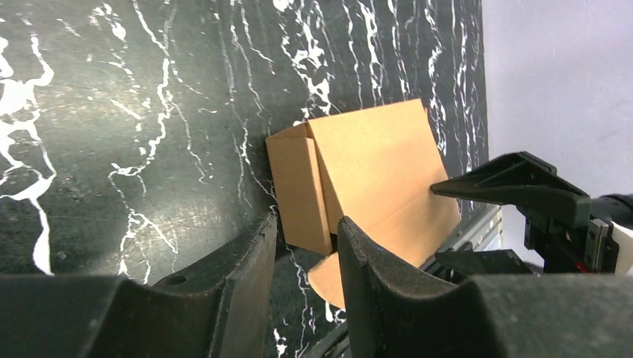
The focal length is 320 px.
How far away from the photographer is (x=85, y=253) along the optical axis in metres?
0.178

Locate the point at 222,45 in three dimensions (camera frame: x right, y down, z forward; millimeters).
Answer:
(-64, -99, 232)

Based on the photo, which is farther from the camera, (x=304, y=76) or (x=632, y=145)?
(x=632, y=145)

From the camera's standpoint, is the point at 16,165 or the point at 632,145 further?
the point at 632,145

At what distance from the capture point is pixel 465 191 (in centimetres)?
28.4

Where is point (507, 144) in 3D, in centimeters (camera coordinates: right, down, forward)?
(41.4, -7.9, 67.2)

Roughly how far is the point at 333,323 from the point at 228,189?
0.616 feet

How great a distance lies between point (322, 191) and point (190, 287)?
17.4 cm

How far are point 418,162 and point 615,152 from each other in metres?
0.505

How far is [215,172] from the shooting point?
0.232 meters

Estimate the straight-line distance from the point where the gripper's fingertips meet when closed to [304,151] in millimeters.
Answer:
89

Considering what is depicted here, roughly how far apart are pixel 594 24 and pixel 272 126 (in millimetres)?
620

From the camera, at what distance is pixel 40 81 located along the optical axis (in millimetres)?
161

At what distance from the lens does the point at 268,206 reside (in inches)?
10.51

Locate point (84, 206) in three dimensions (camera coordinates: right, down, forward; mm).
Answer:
(-125, 14, 176)

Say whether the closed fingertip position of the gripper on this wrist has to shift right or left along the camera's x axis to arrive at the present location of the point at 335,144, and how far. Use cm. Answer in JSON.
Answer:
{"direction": "right", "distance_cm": 2.1}

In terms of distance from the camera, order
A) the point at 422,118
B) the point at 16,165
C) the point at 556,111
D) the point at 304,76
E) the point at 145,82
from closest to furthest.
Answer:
the point at 16,165
the point at 145,82
the point at 304,76
the point at 422,118
the point at 556,111

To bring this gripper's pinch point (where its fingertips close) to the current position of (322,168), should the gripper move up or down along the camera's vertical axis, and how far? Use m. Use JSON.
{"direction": "up", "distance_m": 0.028}

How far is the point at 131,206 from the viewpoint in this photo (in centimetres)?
19.4

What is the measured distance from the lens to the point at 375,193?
10.11 inches

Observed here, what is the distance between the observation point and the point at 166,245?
0.210 metres

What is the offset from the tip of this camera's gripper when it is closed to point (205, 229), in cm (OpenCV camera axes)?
(-7.2, 1.6, 7.9)

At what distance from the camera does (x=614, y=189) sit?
0.579 m

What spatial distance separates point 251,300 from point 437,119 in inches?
18.46

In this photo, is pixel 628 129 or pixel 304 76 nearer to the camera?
pixel 304 76

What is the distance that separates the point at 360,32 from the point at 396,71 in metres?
0.082

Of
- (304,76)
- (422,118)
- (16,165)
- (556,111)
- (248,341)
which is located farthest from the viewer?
(556,111)
